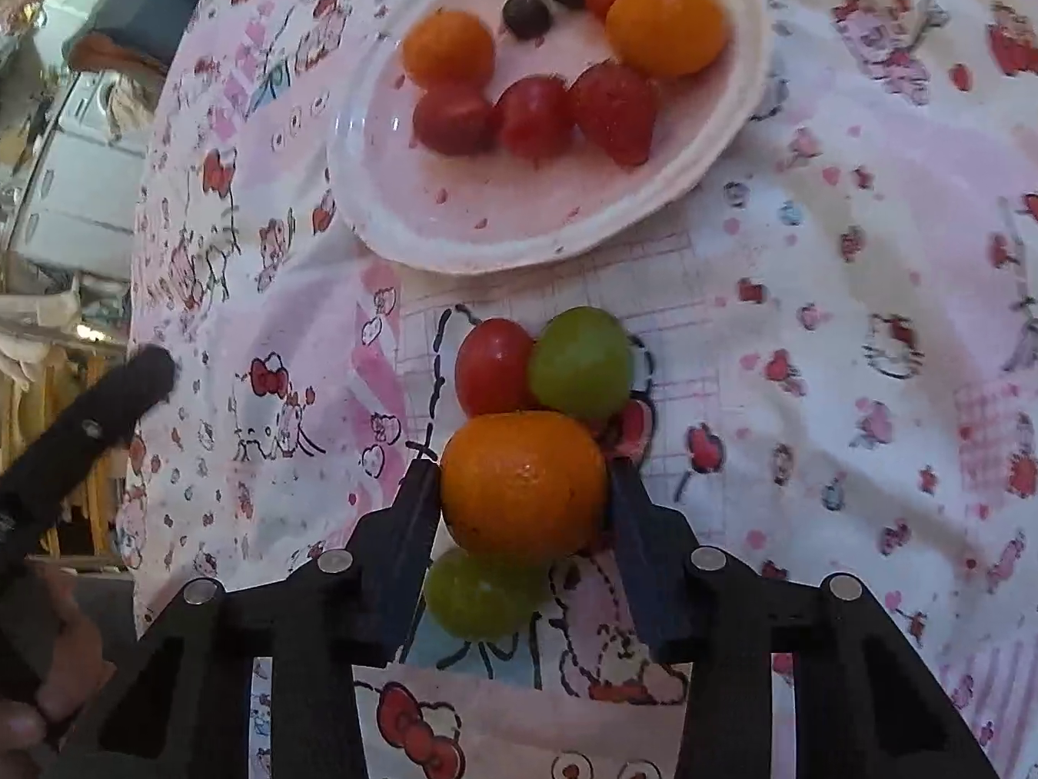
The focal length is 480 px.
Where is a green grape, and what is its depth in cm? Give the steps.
Location: (580, 368)
Edges: (534, 345), (632, 378)
Size in the image = sqrt((632 - 534)^2 + (378 - 345)^2) = 103 px
True size ≈ 3.0 cm
Distance = focal length * true size / size in the image = 480 * 3.0 / 103 = 14.0 cm
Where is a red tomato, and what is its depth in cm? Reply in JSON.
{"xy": [533, 108], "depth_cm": 15.3}
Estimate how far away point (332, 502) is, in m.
0.190
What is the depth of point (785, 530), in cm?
10.6
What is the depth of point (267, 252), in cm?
25.1
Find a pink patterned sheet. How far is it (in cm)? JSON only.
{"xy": [893, 320], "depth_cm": 9.8}
